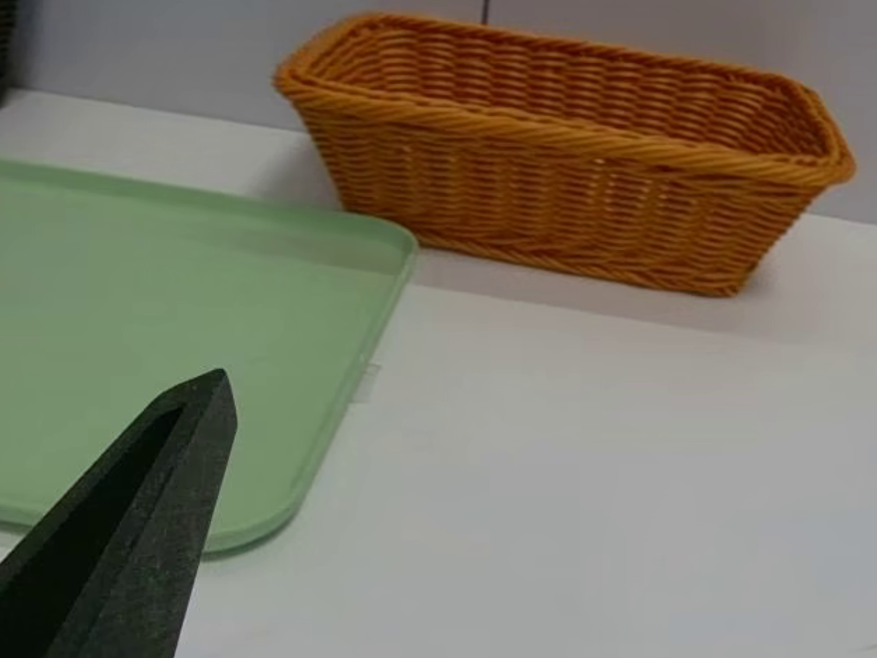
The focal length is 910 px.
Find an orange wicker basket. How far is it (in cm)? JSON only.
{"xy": [598, 161], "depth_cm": 43.5}
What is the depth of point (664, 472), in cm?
35.8
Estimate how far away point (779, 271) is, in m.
0.535
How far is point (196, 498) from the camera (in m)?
0.104
